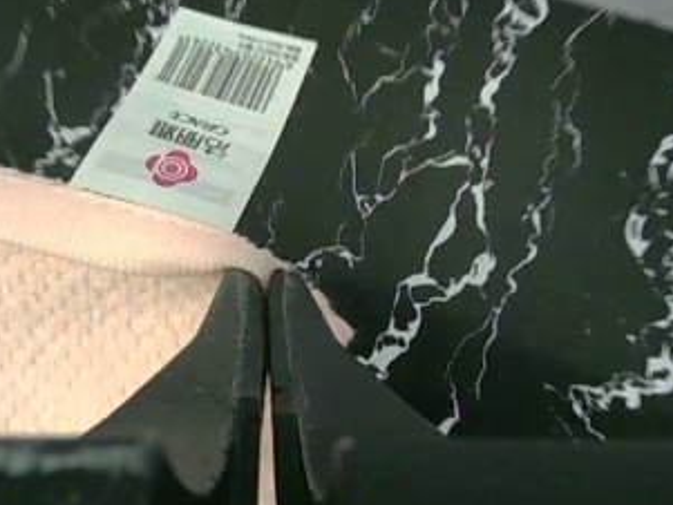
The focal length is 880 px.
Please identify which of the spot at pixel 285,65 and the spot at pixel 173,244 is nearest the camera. the spot at pixel 173,244
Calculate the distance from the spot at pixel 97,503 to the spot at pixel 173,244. about 12.0 cm
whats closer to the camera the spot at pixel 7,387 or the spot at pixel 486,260 the spot at pixel 7,387
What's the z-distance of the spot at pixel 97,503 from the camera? about 3.4 cm
